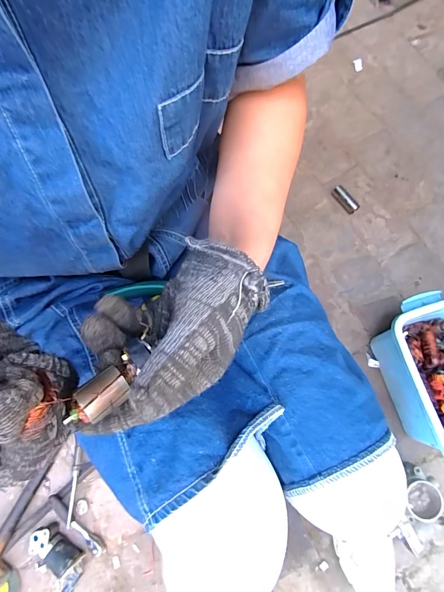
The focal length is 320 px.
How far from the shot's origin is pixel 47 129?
18.9 cm

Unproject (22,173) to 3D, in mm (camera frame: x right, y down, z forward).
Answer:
(-122, -75, 196)

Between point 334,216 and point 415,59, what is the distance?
0.572 m

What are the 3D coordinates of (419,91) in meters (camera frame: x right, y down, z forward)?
(0.559, -0.577, 0.908)

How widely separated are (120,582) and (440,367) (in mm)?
755

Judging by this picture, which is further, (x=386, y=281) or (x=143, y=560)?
(x=386, y=281)

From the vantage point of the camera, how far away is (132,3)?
0.167 m

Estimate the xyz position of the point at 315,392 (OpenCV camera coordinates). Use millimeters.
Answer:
(79, 82, 271)

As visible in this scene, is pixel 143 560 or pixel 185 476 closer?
pixel 185 476

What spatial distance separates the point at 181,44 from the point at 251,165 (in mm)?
106

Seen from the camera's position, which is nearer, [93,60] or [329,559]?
[93,60]

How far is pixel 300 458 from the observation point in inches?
9.98

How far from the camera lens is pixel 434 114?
34.47 inches

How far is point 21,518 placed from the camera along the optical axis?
643mm

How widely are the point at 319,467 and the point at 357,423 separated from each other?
0.151ft

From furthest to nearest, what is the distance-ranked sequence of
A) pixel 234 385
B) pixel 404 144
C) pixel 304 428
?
pixel 404 144 → pixel 234 385 → pixel 304 428

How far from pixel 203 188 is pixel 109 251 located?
0.529ft

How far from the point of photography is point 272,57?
0.846 ft

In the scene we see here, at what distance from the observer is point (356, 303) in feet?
2.431

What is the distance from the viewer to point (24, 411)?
0.487 ft

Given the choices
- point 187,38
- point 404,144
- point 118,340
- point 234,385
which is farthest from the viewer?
point 404,144

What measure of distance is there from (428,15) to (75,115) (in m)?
1.255

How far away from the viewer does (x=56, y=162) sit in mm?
197
